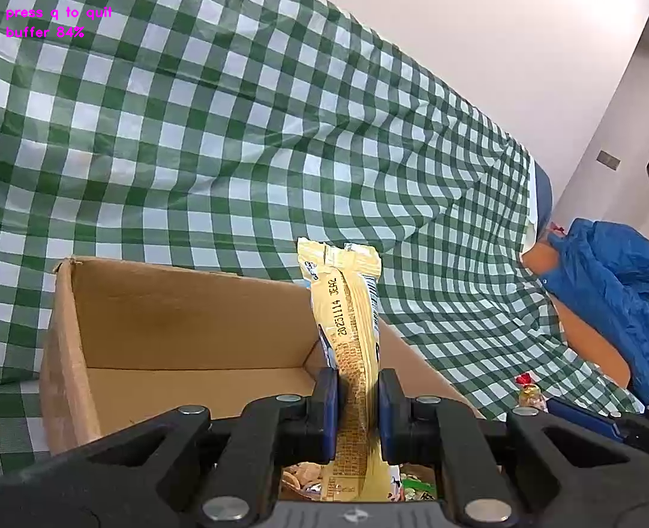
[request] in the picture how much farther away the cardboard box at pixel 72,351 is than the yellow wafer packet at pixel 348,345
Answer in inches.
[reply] 2.3 inches.
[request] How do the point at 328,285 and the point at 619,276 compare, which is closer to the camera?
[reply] The point at 328,285 is the nearer one.
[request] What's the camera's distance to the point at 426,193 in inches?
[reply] Around 33.8 inches.
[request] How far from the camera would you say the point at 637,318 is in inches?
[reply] That's 40.4 inches.
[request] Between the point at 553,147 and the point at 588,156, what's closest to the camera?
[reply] The point at 553,147 is closest.
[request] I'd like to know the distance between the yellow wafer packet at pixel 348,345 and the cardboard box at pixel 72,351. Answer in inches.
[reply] I get 5.9 inches.
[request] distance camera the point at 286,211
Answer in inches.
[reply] Somewhere near 25.9 inches.
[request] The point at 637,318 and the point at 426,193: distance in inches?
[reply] I'd say 29.8 inches.
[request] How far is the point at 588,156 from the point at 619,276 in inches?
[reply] It's about 80.5 inches.
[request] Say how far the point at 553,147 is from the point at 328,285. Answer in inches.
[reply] My estimate is 70.3 inches.
